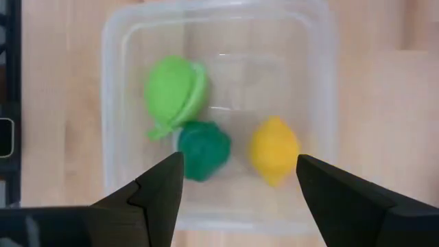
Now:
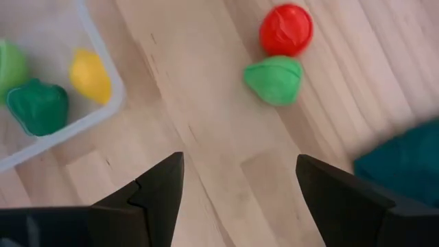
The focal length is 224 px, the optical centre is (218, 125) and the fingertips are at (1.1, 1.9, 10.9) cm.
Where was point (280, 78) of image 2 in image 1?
out of view
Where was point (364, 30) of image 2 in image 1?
out of view
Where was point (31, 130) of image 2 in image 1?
[187, 172]
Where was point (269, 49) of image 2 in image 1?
out of view
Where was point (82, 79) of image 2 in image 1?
[263, 157]
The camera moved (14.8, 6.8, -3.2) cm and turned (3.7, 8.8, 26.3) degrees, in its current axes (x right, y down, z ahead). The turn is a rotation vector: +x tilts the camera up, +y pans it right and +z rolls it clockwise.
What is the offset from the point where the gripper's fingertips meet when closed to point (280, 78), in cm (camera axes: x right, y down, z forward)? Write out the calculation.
Same point in image 1: out of view, so can't triangulate
Depth by eye ≈ 21.4 cm
Right of the camera = (x - centre x) · depth / focal length = (280 - 218) · 21.4 / 224 = 5.9 cm
Down from the camera = (y - centre y) · depth / focal length = (78 - 125) · 21.4 / 224 = -4.5 cm
Offset = (right, down, depth) - fingertips = (5.9, -4.5, 21.4) - (1.1, 1.9, 10.9) = (4.8, -6.4, 10.5) cm
Between the fingers? no
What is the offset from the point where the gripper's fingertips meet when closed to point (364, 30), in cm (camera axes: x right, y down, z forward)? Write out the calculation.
Same point in image 1: out of view, so can't triangulate
Depth by eye ≈ 26.3 cm
Right of the camera ≈ 17.4 cm
Down from the camera ≈ -11.3 cm
Offset = (right, down, depth) - fingertips = (17.4, -11.3, 26.3) - (1.1, 1.9, 10.9) = (16.3, -13.2, 15.4) cm
Between the fingers? no
